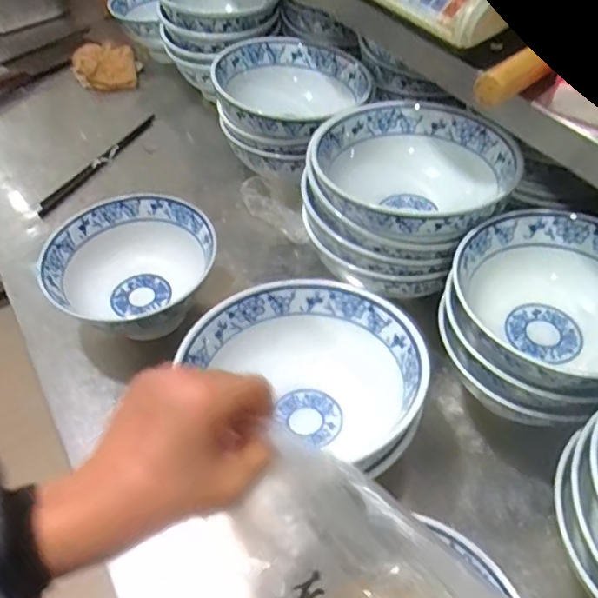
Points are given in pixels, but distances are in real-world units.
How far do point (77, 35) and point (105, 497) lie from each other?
1.231 metres

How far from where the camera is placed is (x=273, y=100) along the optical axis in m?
0.781

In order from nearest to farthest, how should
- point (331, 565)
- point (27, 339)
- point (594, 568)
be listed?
1. point (331, 565)
2. point (594, 568)
3. point (27, 339)

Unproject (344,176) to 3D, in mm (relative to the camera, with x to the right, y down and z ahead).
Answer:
(51, -138, 630)

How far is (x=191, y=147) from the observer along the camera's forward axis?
40.22 inches

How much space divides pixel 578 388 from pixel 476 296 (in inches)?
4.96

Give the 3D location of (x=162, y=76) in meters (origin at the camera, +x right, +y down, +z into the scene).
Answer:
(-0.252, -0.409, 1.036)

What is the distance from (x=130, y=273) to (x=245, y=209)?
0.192 meters

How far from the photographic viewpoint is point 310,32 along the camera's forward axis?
0.863 m

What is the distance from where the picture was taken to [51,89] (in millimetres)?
1021

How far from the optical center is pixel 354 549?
363mm

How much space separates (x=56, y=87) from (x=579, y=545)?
105.7 centimetres

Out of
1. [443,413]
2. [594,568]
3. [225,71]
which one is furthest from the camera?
[225,71]

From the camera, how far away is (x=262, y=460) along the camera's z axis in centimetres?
30.0

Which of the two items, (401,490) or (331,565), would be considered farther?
(401,490)

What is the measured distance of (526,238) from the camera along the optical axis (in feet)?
1.806

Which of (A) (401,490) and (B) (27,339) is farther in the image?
(B) (27,339)

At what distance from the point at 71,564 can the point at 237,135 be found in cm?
57.6

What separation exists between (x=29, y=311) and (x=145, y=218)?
202 millimetres

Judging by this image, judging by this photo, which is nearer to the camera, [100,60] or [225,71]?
[225,71]

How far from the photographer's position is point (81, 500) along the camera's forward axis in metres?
0.265

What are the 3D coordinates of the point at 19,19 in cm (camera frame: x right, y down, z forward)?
(-60.8, -60.8, 122.3)

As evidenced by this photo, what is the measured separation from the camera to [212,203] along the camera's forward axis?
0.848 metres
